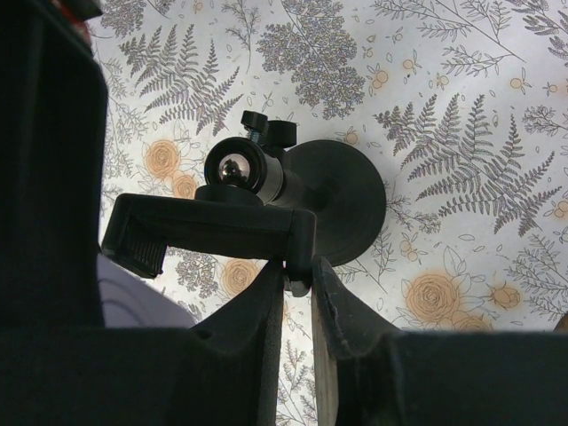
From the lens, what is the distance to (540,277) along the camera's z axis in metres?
0.293

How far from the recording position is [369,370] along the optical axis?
0.146ft

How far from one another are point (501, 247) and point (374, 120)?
0.150 m

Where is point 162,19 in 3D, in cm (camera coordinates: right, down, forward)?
(-12.7, -20.3, 40.7)

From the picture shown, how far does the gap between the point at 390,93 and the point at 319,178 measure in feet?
0.324

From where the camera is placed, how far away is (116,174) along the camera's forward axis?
41.3cm

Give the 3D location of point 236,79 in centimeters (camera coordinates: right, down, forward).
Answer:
(-4.6, -13.1, 37.8)

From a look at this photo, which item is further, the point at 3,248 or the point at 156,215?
the point at 156,215

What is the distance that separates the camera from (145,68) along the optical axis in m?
0.410

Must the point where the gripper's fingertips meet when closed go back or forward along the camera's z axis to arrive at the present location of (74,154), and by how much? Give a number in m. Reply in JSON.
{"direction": "back", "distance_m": 0.055}

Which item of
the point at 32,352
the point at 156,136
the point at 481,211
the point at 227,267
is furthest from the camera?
the point at 156,136

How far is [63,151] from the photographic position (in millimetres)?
93

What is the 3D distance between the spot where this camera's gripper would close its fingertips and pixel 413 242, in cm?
20.3

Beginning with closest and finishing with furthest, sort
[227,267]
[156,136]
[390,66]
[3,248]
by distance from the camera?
[3,248] → [390,66] → [227,267] → [156,136]

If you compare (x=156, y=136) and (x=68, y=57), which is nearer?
(x=68, y=57)

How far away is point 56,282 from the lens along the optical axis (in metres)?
0.079

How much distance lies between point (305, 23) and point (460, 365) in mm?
380

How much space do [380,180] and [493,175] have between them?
0.092 meters

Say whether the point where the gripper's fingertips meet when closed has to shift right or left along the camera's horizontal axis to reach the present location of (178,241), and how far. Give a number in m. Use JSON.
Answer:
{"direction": "left", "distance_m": 0.048}

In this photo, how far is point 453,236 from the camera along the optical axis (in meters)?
0.313

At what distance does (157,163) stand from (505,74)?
0.331 metres

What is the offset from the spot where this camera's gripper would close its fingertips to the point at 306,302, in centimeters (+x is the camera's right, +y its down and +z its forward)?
(1.5, 6.1, 19.8)

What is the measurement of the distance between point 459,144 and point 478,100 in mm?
39

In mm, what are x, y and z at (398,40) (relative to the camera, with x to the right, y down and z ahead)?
(102, -152, 335)

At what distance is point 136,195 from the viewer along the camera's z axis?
0.144 meters

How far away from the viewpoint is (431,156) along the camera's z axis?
32.1 cm

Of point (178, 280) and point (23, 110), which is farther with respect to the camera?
point (178, 280)
